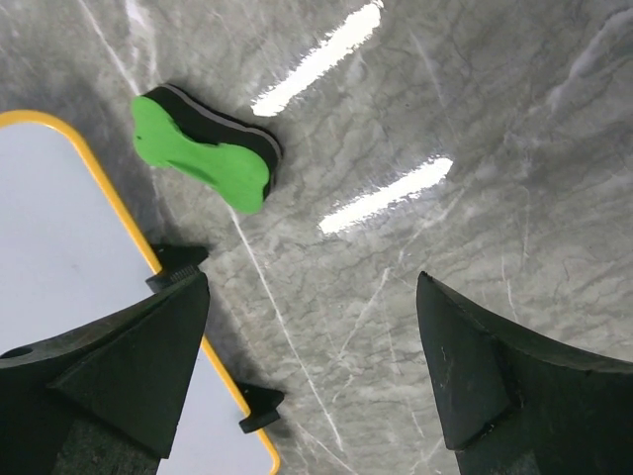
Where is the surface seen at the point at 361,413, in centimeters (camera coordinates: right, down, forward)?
(2.8, 13.6, 29.7)

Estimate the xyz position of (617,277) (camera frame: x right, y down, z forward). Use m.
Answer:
(0.124, 0.018, 0.163)

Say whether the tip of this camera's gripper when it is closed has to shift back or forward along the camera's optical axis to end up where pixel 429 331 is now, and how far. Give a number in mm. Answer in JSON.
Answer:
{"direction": "back", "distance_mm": 20}

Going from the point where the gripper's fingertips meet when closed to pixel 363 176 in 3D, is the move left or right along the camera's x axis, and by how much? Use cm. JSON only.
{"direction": "right", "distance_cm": 2.3}

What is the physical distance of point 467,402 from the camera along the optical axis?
0.095m

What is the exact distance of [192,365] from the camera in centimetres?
13.2

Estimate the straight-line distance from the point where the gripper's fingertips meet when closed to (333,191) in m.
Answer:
0.058

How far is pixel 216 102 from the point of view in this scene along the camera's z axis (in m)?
0.185

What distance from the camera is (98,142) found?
0.231m

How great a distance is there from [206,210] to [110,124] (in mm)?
71

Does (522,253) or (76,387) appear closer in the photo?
(76,387)

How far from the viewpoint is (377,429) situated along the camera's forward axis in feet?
0.992

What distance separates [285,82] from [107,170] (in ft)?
0.470

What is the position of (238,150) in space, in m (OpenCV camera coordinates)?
(-0.038, -0.037, 0.171)

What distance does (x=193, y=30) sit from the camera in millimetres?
168

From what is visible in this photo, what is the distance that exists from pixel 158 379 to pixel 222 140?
107 mm

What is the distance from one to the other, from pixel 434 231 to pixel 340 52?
0.290ft

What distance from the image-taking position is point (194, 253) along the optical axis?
24.4 cm

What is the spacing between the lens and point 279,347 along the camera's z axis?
0.285 meters

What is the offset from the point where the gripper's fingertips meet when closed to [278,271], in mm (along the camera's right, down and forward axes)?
(-23, 4, 89)

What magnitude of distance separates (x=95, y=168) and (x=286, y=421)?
0.264m

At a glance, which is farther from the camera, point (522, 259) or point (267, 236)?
point (267, 236)

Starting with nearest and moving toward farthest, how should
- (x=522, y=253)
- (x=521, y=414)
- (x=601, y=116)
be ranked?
(x=521, y=414) → (x=601, y=116) → (x=522, y=253)

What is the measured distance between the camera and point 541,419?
6.2 cm

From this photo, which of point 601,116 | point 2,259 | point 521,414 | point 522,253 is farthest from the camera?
point 2,259

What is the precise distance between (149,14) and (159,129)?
0.050 metres

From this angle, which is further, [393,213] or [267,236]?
[267,236]
